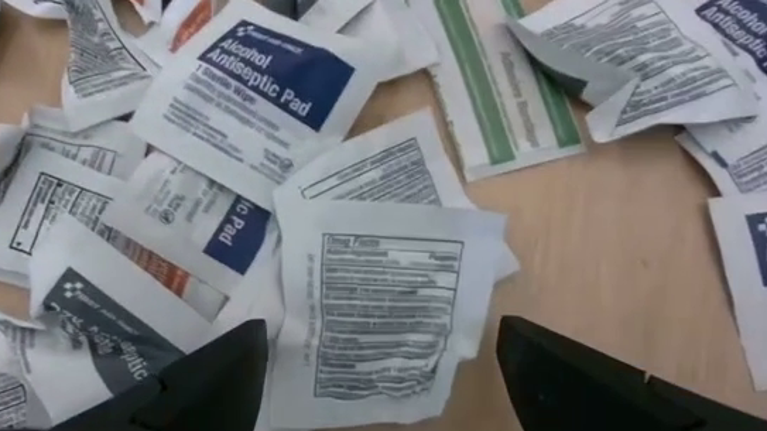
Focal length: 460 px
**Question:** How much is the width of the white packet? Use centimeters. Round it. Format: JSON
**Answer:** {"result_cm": 5}

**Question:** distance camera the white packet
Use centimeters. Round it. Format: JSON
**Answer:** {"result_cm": 11}

